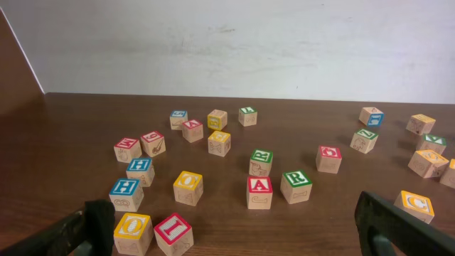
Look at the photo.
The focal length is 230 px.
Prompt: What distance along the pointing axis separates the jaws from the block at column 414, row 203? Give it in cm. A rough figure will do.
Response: about 14 cm

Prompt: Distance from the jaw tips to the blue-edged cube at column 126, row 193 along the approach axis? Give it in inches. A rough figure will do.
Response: about 6 in

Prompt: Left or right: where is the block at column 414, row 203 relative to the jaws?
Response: right

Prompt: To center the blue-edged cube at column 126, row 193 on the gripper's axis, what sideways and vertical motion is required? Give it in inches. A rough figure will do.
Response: left by 5 in, then down by 5 in

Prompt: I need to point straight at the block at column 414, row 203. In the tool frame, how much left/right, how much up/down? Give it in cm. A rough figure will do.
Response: right by 23 cm, then down by 13 cm

